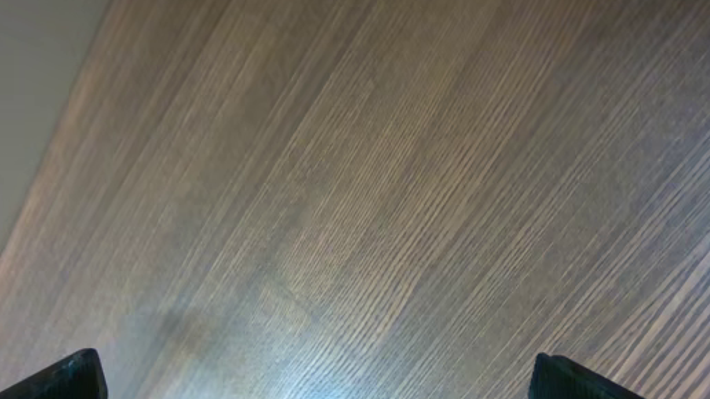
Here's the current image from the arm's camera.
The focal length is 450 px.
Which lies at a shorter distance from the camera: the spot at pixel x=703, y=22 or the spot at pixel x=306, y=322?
Closer: the spot at pixel x=703, y=22
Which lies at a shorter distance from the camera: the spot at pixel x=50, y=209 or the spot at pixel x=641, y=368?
Closer: the spot at pixel x=641, y=368
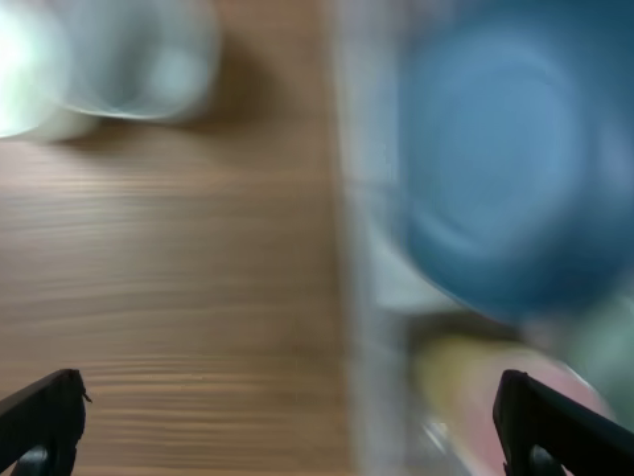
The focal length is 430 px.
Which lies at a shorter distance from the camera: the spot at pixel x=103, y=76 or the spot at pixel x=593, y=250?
Closer: the spot at pixel x=103, y=76
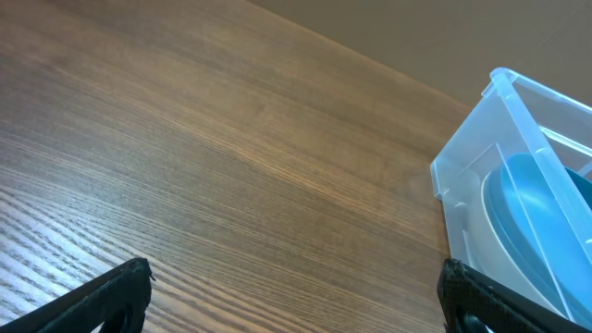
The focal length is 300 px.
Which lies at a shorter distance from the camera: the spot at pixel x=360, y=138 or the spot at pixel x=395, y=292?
Closer: the spot at pixel x=395, y=292
